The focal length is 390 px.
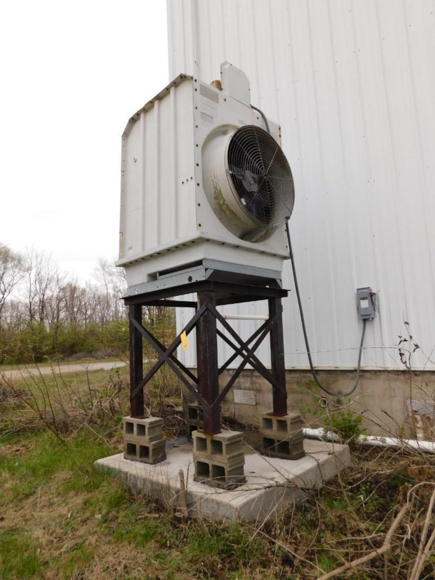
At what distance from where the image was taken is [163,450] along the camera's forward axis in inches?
131

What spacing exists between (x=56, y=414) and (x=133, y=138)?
353cm

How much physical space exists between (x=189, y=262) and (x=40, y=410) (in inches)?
126

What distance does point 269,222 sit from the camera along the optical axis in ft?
11.0

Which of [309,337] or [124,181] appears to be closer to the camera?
[124,181]

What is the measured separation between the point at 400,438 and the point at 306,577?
1191 millimetres

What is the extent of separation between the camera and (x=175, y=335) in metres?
6.79

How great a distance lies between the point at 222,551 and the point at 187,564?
0.69ft

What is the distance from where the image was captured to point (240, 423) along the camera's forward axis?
193 inches

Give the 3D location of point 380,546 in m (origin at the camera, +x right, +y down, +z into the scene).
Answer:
(0.92, 1.45, 2.18)

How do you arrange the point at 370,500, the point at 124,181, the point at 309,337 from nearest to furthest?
1. the point at 370,500
2. the point at 124,181
3. the point at 309,337

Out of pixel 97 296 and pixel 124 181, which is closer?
pixel 124 181

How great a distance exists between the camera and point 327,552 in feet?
7.16

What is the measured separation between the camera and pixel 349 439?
9.89 ft

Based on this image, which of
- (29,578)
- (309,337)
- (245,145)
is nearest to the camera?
(29,578)

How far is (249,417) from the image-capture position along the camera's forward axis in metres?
4.86

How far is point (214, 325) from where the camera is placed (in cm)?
293

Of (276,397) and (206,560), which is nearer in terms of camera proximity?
(206,560)

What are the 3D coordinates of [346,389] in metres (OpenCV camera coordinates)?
(1.37, 1.06, 4.13)

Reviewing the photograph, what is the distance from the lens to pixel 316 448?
3521mm

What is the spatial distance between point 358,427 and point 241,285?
1874 mm

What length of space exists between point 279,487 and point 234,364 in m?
2.50

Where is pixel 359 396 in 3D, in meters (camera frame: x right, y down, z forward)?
(1.38, 1.03, 3.75)
